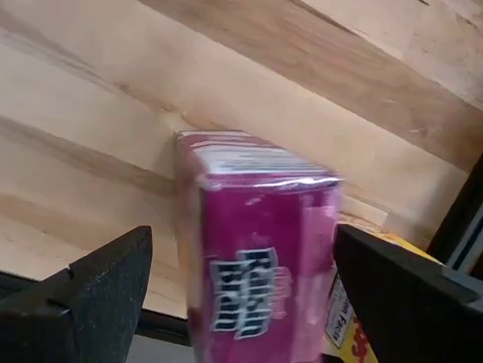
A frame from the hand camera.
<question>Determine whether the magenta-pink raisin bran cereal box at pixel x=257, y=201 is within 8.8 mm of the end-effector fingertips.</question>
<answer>no</answer>
